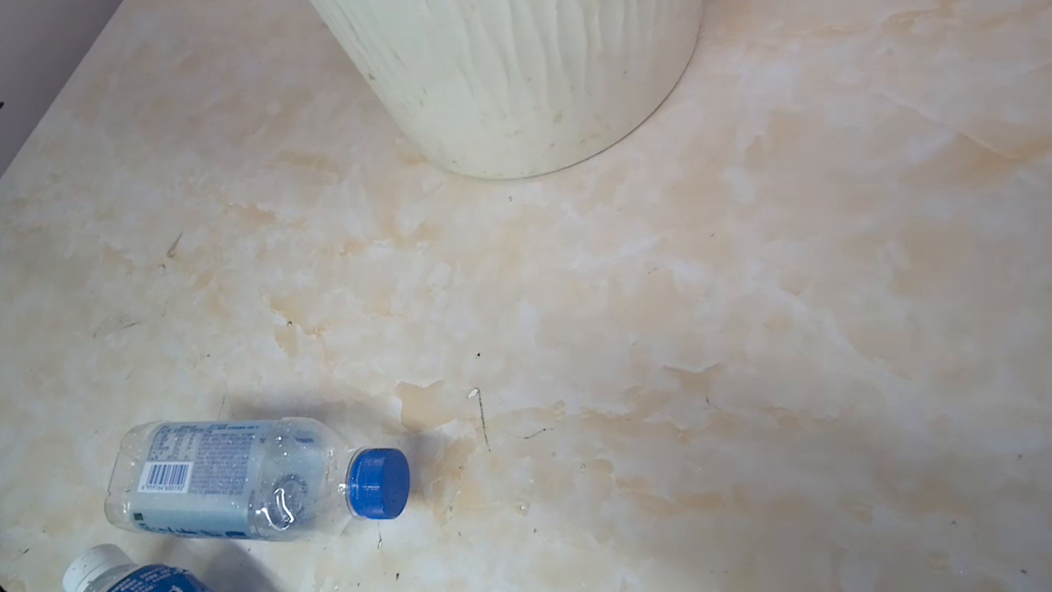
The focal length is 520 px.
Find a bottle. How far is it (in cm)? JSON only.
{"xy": [246, 481], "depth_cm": 25.0}
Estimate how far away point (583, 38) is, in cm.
24.1
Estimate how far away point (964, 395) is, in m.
0.221
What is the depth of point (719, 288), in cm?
26.8
